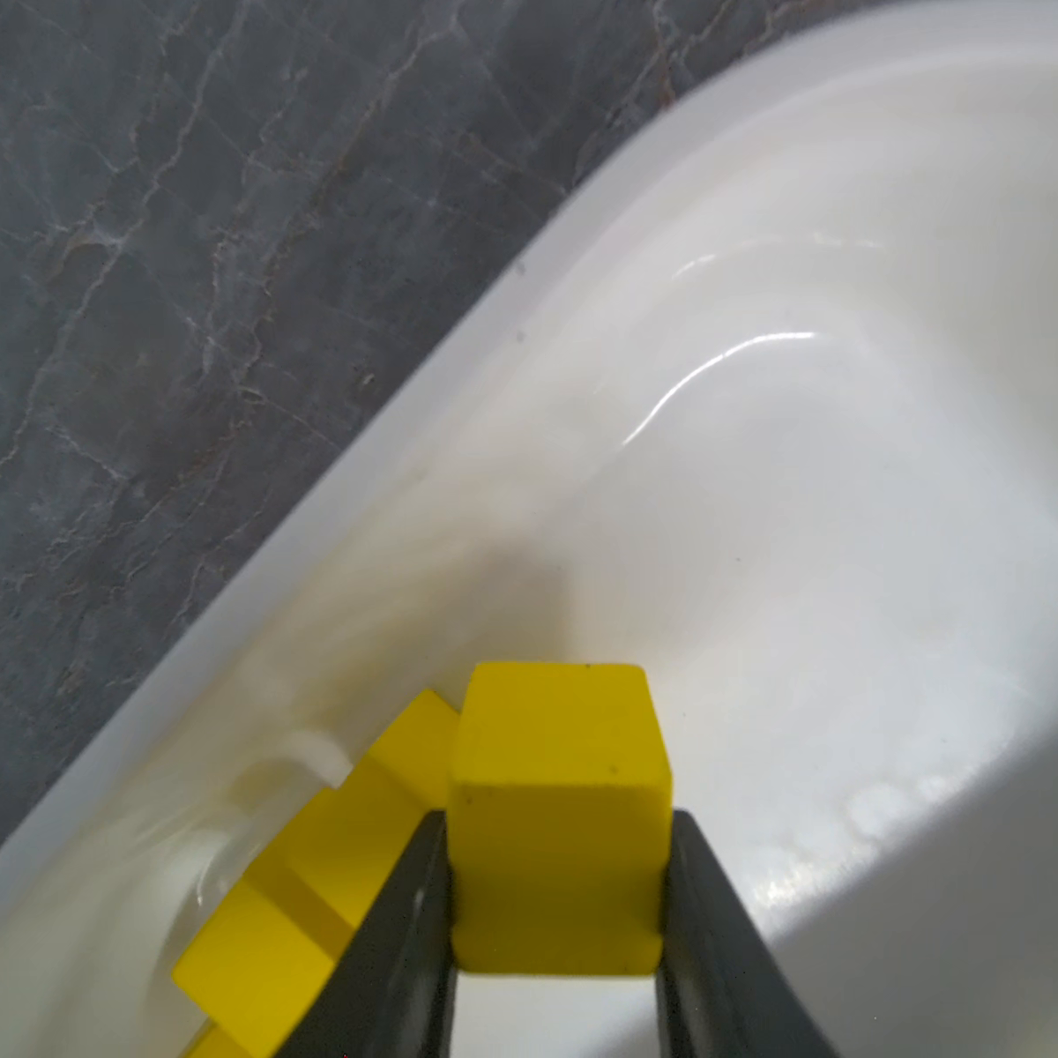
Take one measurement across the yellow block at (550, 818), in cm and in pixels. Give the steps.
Real size ≈ 3.0 cm
Edge pixels: (447, 817), (670, 821)
Apparent size = √((670 − 447)² + (821 − 817)²) = 223 px
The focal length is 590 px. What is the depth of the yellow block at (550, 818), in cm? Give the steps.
Distance = focal length × real size ÷ apparent size = 590 × 3.0 ÷ 223 = 7.9 cm
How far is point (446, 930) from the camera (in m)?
0.081
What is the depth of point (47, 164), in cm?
13.4
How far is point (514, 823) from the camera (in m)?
0.078
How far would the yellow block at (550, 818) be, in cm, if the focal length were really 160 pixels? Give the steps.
Distance = focal length × real size ÷ apparent size = 160 × 3.0 ÷ 223 = 2.2 cm
